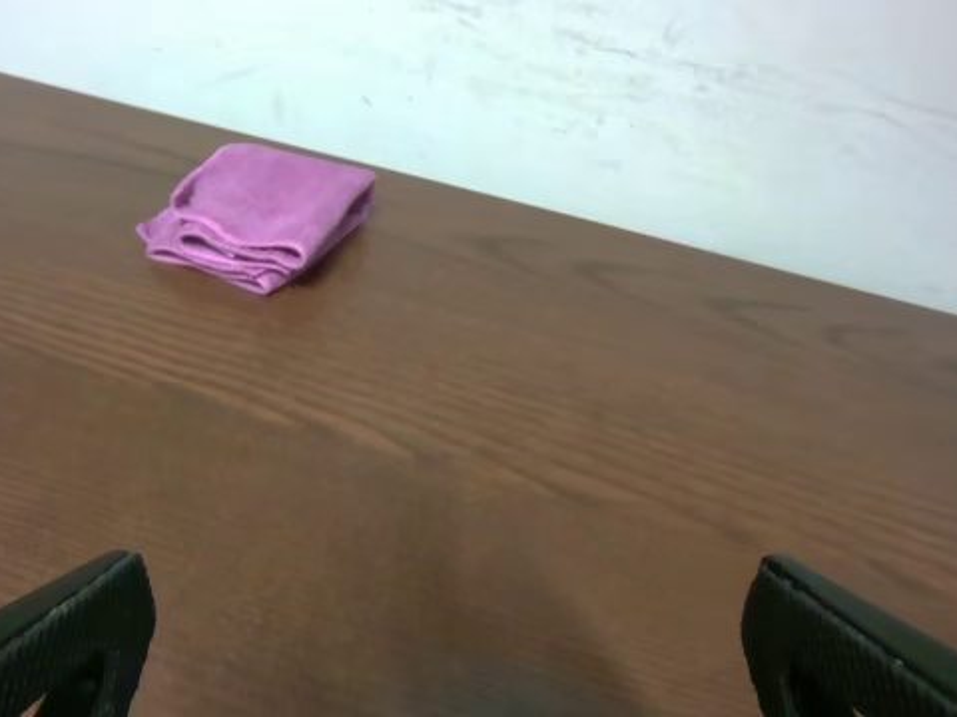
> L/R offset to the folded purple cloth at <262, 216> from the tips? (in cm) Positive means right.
-12.1
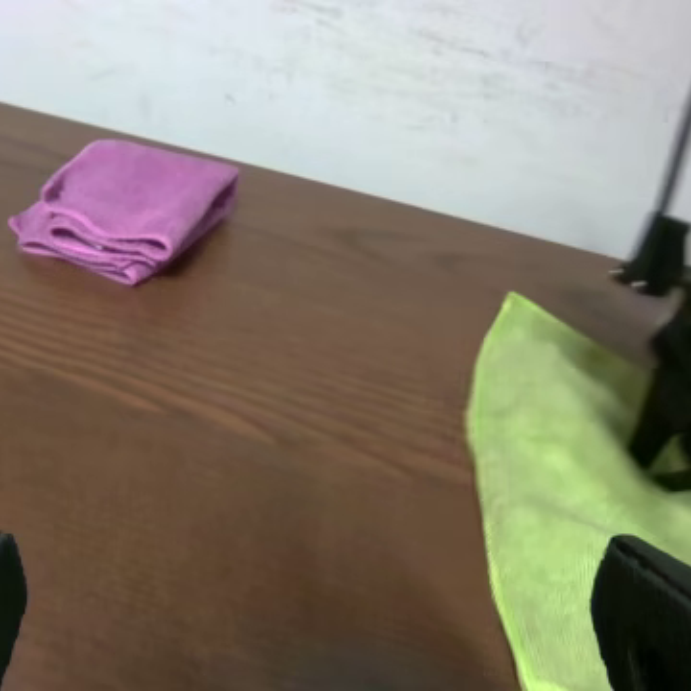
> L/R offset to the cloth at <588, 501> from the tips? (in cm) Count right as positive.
+14.8
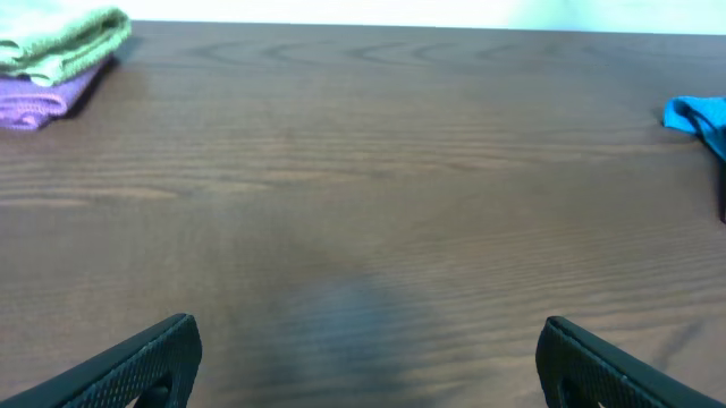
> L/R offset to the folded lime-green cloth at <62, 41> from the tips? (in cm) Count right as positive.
-27.9
